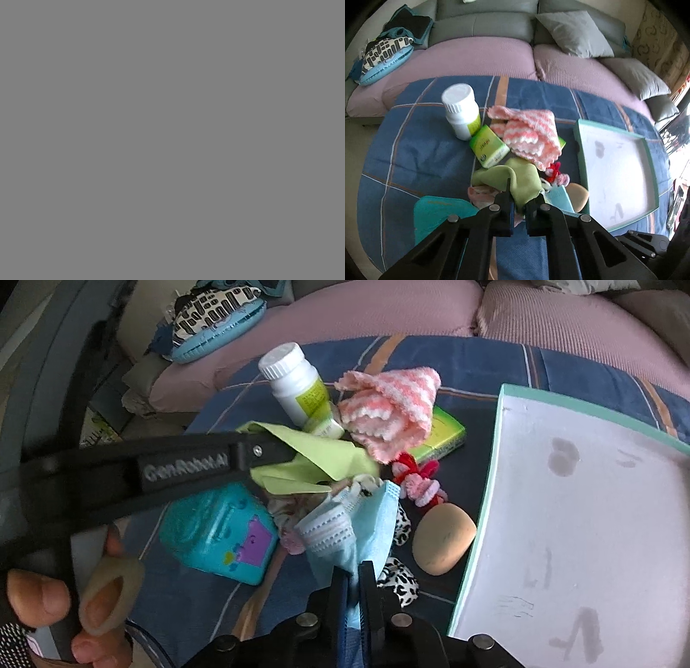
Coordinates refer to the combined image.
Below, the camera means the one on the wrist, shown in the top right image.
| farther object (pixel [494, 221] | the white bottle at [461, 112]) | white bottle at [461, 112] |
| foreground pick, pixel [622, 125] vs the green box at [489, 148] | green box at [489, 148] |
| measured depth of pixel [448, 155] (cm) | 22.0 |
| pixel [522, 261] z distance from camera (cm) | 14.9 |
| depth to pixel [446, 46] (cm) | 50.5 |
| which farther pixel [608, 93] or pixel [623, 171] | pixel [608, 93] |
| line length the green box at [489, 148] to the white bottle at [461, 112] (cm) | 7.0 |
